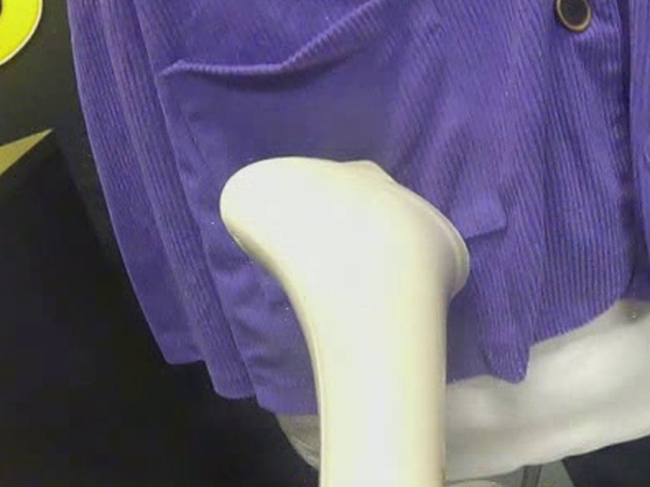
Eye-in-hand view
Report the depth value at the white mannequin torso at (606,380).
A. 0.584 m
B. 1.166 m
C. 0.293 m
C. 0.293 m
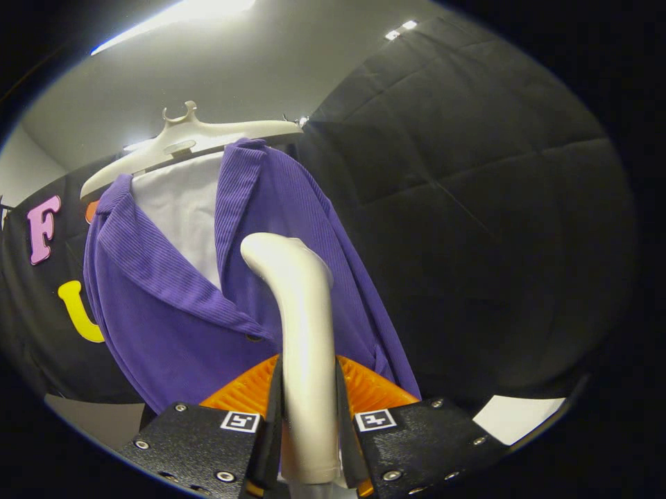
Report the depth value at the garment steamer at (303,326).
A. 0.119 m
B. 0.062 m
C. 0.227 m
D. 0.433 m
A. 0.119 m
